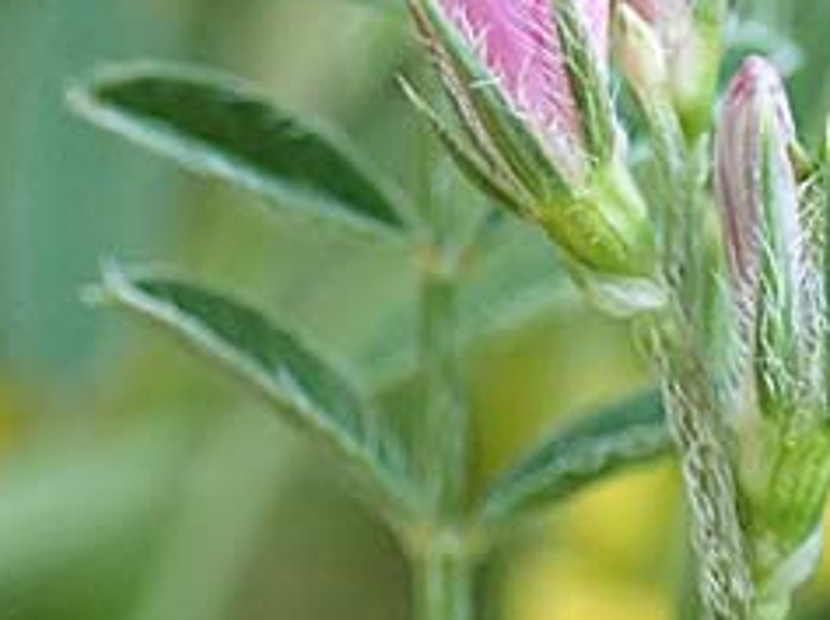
So how far away from us is the spot at (702, 317) in this picture? A rough figure will do.
5 in

From the viewpoint of this shot, is the flower cluster @ (562, 148) under 10 in away? Yes or no?
yes

How far into the scene is the spot at (485, 155), counting from the camera? A rough figure will do.
5 in

Give me the depth of the flower bud @ (786, 324). A rough figure will do.
5 in

The spot at (705, 176) — depth? A rough figure will do.
5 in

